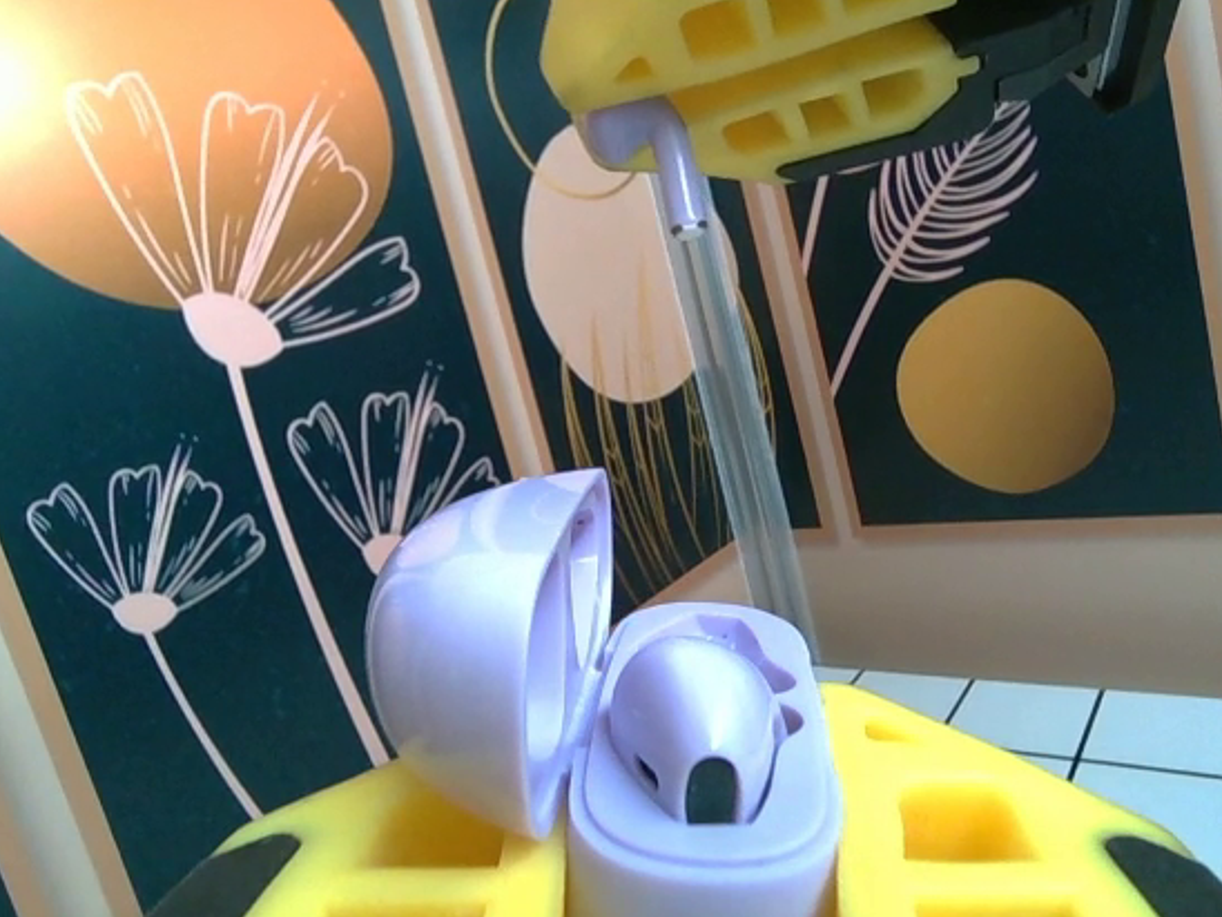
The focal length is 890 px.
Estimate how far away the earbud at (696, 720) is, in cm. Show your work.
Physical size ≈ 1.4 cm
Edge pixels: (667, 813), (720, 645)
Apparent size = √((720 − 667)² + (813 − 645)²) = 176 px
Depth = focal length × physical size / apparent size = 890 × 1.4 / 176 = 7.1 cm
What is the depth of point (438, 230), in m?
0.627
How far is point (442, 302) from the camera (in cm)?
62.5
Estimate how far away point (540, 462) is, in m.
0.683
